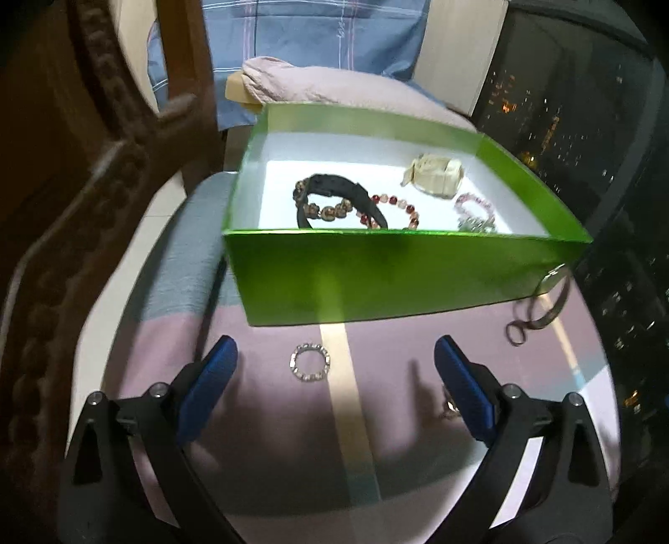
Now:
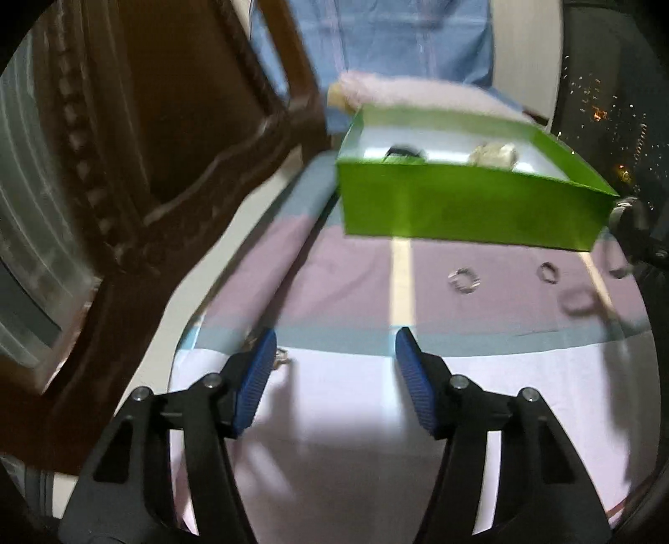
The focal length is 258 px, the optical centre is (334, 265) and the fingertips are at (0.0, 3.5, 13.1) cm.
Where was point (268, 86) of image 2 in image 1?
[126, 78]
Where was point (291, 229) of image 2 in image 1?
[169, 343]
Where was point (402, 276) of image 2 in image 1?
[342, 392]
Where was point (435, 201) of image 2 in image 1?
[376, 271]
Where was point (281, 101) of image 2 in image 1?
[148, 103]
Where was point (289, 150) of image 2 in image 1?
[155, 191]
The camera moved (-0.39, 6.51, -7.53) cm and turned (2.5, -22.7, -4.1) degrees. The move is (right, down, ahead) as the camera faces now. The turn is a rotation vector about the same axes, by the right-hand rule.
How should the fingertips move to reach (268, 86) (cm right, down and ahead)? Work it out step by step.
Match in image 1: (126, 78)
Lens distortion: large, but it has little effect on this depth
With the camera's turn undone = (126, 78) rotated by (-2.5, 22.7, 4.1) degrees = (272, 118)
Parallax in y = 118 - 86 = 32 px
Pixels from centre = 118 - 265 = -147 px
Depth = (focal length * move down - pixels from centre * move ahead) / parallax = (258 * 6.51 - (-147) * (-7.53)) / 32 = (1679.58 - 1106.91) / 32 = 572.67 / 32 = 17.9 cm
Right of the camera ≈ -5.7 cm
Down from the camera ≈ -15.5 cm
From the fingertips = (right, down, depth) - fingertips = (-5.7, -15.5, 17.9) - (0.0, 3.5, 13.1) = (-5.7, -19.0, 4.8) cm
Would closing now pinch that exact spot? no
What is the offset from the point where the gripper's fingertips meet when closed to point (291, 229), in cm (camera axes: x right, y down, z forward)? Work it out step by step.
Match in image 1: (169, 343)
Lens distortion: large, but it has little effect on this depth
With the camera's turn undone = (169, 343) rotated by (-2.5, 22.7, 4.1) degrees = (283, 336)
Parallax in y = 336 - 229 = 107 px
Pixels from centre = 336 - 265 = 71 px
Depth = (focal length * move down - pixels from centre * move ahead) / parallax = (258 * 6.51 - 71 * (-7.53)) / 107 = (1679.58 - (-534.63)) / 107 = 2214.21 / 107 = 20.7 cm
Right of the camera = (x - centre x) * depth / focal length = (291 - 334) * 20.7 / 258 = -3.5 cm
Down from the camera = (y - centre y) * depth / focal length = (229 - 265) * 20.7 / 258 = -2.9 cm
From the fingertips = (right, down, depth) - fingertips = (-3.5, -2.9, 20.7) - (0.0, 3.5, 13.1) = (-3.5, -6.4, 7.6) cm
Would closing now pinch that exact spot? no
